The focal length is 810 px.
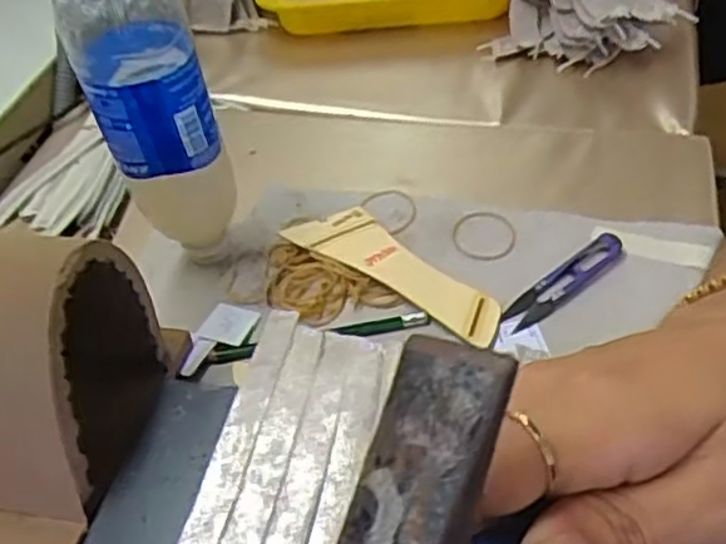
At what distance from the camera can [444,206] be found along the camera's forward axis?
0.572 m

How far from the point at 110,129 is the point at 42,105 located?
278 mm

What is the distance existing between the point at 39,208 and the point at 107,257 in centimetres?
23.7

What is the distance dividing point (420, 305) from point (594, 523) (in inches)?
13.41

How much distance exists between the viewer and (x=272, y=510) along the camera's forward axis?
0.374 meters

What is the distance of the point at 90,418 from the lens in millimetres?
469

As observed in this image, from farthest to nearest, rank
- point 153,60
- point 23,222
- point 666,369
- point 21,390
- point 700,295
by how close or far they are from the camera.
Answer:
1. point 23,222
2. point 153,60
3. point 21,390
4. point 700,295
5. point 666,369

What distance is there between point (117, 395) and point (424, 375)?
364mm

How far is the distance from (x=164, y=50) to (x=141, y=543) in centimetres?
26.5

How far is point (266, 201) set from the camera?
0.595 metres

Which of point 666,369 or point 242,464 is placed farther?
point 242,464

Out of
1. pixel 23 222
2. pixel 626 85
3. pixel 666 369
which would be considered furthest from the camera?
pixel 626 85

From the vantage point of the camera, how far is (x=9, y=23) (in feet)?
2.441

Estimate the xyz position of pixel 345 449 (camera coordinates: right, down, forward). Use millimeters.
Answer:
(-8, 86, 394)

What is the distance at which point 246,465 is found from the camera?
393mm

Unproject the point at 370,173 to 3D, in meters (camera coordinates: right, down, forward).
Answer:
(0.006, -0.074, 0.607)

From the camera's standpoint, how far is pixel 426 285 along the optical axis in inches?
20.52

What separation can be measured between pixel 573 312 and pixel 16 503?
1.079ft

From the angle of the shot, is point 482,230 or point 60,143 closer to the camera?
point 482,230

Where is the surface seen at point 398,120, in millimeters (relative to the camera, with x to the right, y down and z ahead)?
(29, -124, 668)

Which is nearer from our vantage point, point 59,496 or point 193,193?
point 59,496

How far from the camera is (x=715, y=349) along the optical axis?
0.204 meters

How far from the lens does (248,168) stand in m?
0.637
